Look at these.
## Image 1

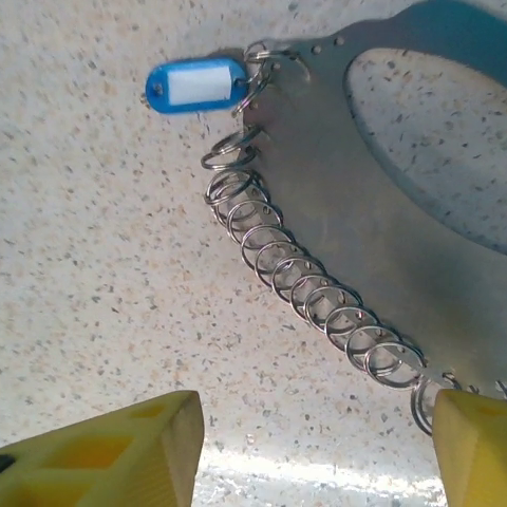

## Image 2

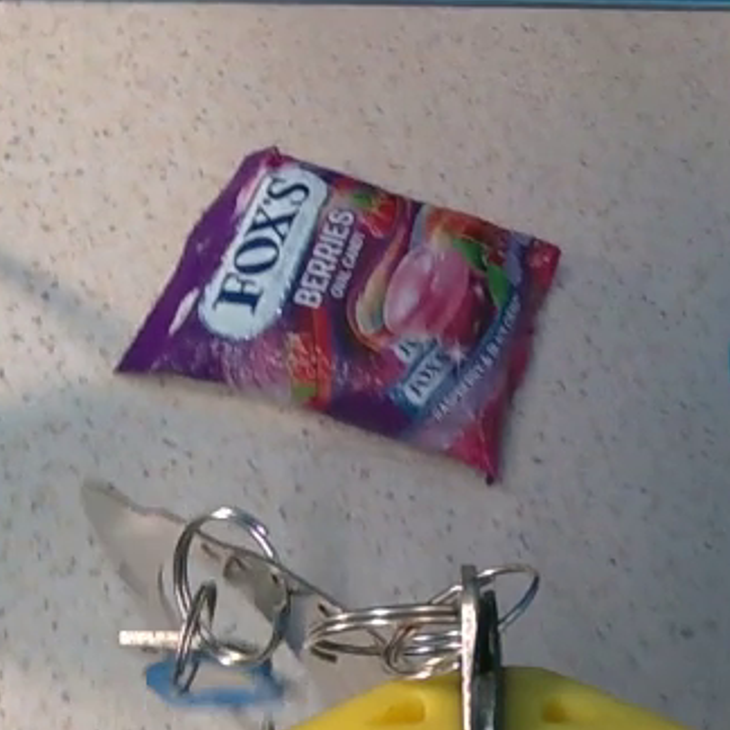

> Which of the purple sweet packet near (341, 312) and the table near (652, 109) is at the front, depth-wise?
The purple sweet packet is nearer.
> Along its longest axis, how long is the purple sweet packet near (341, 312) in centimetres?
16 centimeters, roughly.
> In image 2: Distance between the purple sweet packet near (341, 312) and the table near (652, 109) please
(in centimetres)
Best guess: 27 centimeters.
